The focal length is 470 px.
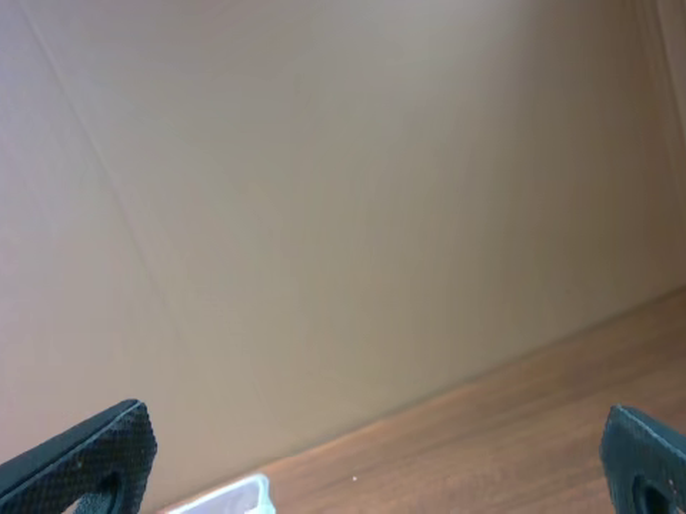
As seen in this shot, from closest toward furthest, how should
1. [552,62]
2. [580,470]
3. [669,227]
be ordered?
1. [580,470]
2. [552,62]
3. [669,227]

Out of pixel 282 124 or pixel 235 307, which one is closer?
pixel 282 124

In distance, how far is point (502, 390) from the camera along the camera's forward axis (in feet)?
1.962

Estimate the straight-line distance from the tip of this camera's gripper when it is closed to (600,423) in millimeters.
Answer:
479

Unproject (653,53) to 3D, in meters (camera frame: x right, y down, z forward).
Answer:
(0.414, -0.271, 0.581)

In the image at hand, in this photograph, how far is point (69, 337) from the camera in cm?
62.7

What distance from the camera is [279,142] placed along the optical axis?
1.919 feet

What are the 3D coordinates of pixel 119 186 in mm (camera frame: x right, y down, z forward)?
(-273, -87, 589)

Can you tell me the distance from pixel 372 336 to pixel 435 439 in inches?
6.21

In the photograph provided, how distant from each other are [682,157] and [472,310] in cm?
36.4

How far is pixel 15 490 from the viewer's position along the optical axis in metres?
0.064

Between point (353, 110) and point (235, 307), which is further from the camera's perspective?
point (235, 307)

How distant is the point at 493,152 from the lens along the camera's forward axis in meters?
0.599

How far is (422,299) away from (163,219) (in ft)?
1.158

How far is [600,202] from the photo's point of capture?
61.8 cm

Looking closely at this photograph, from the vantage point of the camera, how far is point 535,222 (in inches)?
24.44

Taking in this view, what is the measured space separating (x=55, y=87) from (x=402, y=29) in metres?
0.417

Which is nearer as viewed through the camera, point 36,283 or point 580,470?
point 580,470

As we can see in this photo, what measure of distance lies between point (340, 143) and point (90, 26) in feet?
1.030

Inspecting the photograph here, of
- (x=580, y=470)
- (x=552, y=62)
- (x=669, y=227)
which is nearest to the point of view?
(x=580, y=470)

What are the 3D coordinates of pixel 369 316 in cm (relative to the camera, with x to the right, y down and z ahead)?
(3.8, 8.2, 63.8)

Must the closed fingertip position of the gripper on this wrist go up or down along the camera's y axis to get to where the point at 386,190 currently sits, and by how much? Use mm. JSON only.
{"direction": "up", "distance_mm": 121}

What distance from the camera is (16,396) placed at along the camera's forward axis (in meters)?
0.642

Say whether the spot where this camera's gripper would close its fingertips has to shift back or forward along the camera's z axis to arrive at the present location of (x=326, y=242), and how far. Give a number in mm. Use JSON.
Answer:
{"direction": "forward", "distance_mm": 520}

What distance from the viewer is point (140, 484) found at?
95 mm

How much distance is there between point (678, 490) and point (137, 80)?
626 mm

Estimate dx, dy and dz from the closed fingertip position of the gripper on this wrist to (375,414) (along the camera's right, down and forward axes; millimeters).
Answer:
(41, 193, 573)
